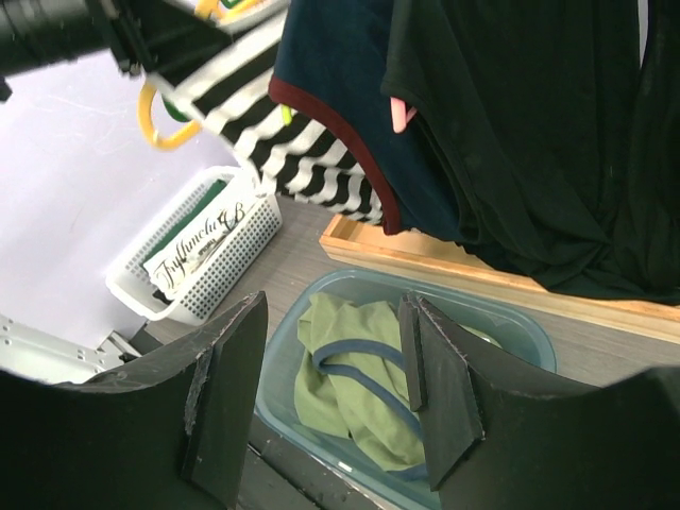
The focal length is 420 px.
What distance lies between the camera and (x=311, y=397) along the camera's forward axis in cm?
54.7

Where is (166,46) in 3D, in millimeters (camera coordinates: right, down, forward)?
(-154, -183, 362)

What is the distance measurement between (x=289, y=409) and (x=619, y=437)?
1.902 ft

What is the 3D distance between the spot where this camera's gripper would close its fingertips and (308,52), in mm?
265

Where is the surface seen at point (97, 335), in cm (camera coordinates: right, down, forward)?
(-51.4, 17.0, 86.8)

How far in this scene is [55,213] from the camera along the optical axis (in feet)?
2.470

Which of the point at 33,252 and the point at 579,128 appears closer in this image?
the point at 579,128

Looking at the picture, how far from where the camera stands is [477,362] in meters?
0.084

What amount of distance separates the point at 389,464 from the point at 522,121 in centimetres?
39.3

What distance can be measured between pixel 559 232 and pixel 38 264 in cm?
84.9

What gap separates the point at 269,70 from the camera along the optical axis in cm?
40.3

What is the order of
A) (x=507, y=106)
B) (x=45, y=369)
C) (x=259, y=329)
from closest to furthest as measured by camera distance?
1. (x=259, y=329)
2. (x=507, y=106)
3. (x=45, y=369)

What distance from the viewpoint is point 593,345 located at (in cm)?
50.0

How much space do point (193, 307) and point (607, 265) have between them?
2.095ft

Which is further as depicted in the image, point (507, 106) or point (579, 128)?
point (579, 128)

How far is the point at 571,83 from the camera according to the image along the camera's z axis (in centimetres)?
41.1

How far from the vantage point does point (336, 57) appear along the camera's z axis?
34.7cm

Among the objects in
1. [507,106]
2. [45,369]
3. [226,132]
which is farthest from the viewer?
[45,369]

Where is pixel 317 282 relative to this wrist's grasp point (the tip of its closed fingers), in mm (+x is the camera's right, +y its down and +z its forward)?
(-34, 24, 484)

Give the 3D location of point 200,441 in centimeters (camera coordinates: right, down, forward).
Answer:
(-2.9, 3.8, 8.4)

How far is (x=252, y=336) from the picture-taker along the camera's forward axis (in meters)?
0.128

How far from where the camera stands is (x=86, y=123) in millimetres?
752

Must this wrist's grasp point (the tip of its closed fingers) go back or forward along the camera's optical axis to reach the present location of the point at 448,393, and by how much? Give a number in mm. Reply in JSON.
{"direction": "back", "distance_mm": 58}

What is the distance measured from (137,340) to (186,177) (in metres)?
0.364

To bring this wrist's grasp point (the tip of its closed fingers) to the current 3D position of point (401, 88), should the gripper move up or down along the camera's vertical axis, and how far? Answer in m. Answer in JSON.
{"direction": "up", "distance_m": 0.132}

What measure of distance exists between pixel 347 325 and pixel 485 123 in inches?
11.76
